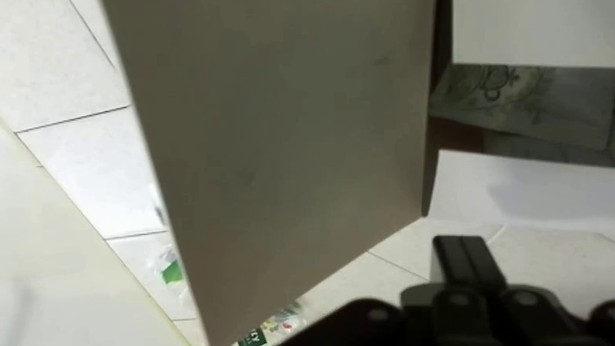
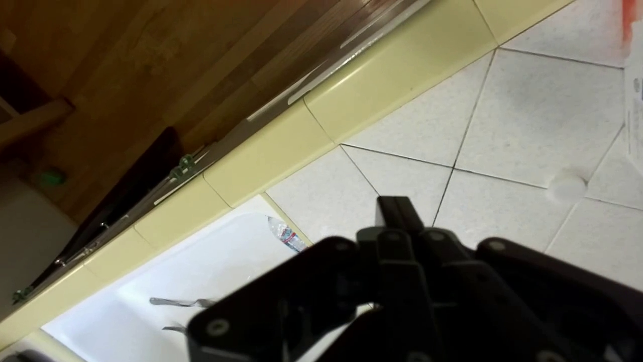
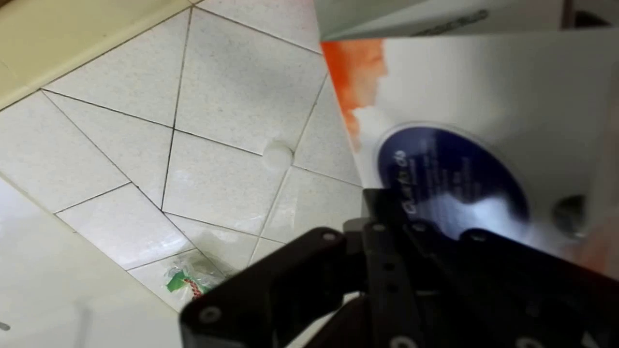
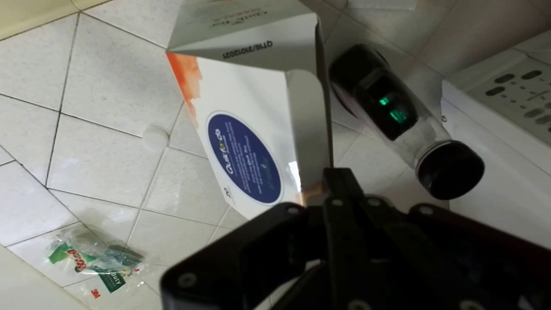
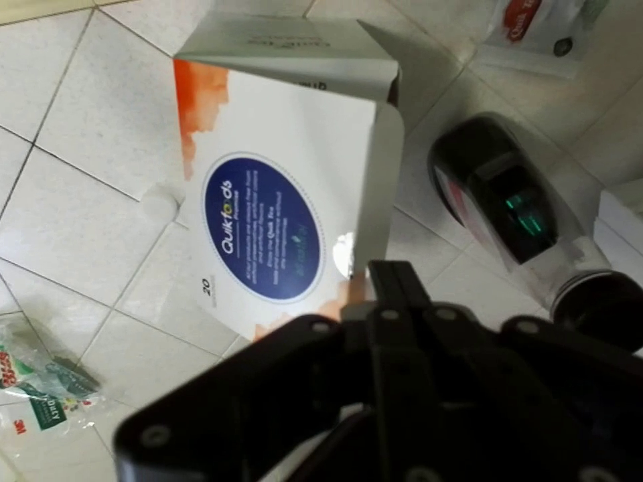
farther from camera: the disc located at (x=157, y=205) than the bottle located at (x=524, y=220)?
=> yes
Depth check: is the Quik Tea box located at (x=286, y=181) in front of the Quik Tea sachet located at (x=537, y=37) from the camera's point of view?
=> yes
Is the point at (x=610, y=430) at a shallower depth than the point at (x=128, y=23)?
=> yes
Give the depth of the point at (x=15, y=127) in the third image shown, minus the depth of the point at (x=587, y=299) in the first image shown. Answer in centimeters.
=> -9.5
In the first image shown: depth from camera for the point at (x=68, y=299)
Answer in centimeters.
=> 84.6
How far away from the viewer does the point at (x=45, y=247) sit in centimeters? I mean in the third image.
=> 67.0
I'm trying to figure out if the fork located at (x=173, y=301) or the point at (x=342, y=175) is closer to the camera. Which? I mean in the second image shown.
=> point at (x=342, y=175)
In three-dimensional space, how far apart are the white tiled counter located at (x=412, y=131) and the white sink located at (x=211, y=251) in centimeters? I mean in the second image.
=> 55.6
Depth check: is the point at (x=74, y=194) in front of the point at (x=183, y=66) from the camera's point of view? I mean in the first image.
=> no
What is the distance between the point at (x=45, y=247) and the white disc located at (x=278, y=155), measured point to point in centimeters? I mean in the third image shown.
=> 60.2
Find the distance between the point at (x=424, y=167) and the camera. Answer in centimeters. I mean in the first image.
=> 20.8
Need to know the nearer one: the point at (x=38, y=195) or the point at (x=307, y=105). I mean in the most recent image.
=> point at (x=307, y=105)
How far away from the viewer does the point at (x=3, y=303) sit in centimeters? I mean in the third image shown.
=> 78.8
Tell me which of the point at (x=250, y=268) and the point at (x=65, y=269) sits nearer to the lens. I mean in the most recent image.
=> point at (x=250, y=268)
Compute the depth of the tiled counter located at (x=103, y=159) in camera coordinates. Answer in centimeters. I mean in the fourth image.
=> 36.8
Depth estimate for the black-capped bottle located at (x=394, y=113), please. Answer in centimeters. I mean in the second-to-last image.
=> 26.6
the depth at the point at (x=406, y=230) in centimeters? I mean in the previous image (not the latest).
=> 10.1
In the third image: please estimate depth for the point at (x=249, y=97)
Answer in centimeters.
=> 29.7
